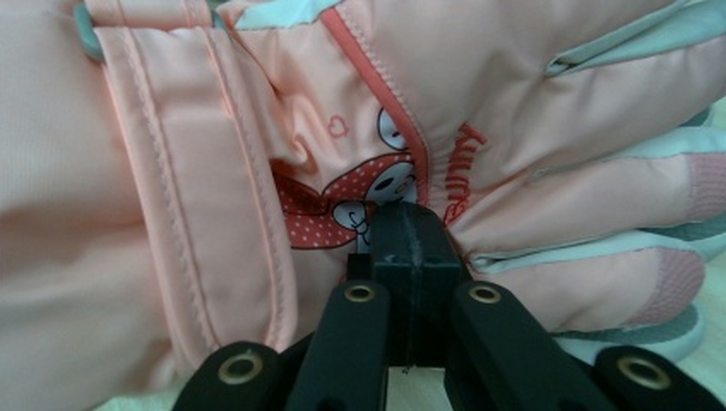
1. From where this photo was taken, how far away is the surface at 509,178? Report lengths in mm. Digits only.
106
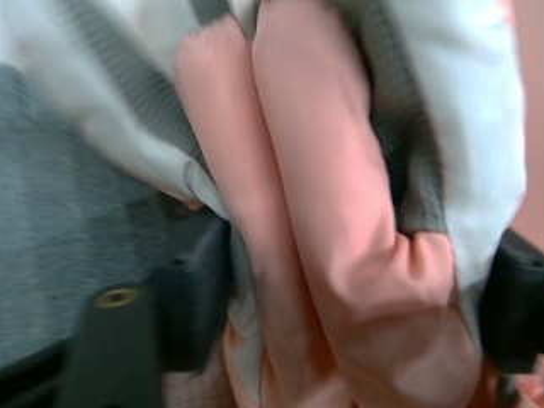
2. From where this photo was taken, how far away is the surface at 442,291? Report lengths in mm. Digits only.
71
